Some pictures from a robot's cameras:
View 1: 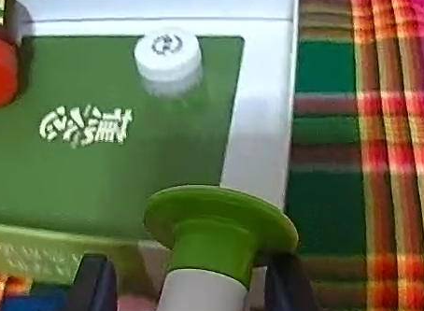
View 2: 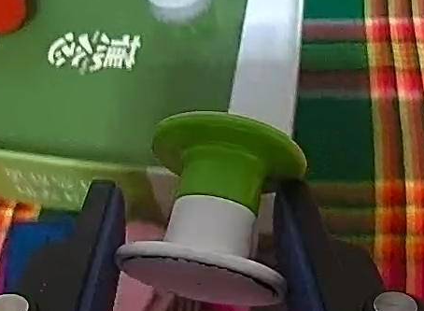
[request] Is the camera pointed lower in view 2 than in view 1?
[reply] Yes.
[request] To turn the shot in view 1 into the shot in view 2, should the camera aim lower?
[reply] Yes.
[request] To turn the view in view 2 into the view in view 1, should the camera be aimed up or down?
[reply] Up.
